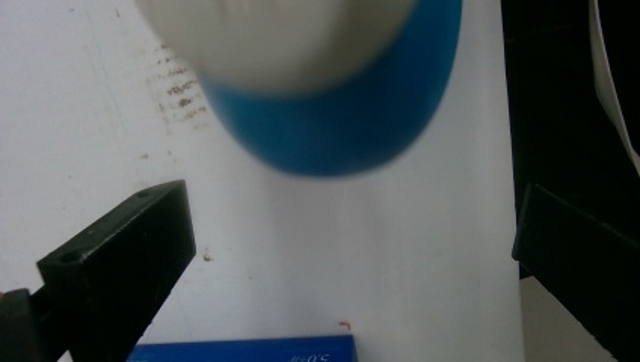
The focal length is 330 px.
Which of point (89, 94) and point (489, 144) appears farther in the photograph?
point (89, 94)

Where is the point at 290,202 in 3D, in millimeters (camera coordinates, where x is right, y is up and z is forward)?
(-24, -18, 270)

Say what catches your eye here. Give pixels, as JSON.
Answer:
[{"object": "blurred bottle", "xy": [340, 113]}, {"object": "blue box", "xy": [242, 350]}]

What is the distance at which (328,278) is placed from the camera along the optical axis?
281 mm

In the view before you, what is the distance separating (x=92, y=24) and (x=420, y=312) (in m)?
0.356

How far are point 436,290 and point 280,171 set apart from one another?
16.3cm

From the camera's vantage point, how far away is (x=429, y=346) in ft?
0.929

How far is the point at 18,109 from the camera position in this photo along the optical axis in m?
0.283

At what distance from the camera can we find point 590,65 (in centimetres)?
29.2

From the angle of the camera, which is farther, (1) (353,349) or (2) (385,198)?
(1) (353,349)

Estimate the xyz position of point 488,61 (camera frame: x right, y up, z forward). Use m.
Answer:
(0.117, 0.084, 0.227)

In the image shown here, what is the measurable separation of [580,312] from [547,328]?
0.250 metres

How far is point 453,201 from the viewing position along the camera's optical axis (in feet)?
0.828

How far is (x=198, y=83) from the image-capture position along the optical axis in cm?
25.8

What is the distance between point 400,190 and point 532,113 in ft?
0.570

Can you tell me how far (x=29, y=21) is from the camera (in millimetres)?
264

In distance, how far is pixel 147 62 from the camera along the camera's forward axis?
259 mm

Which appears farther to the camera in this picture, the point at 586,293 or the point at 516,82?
the point at 516,82
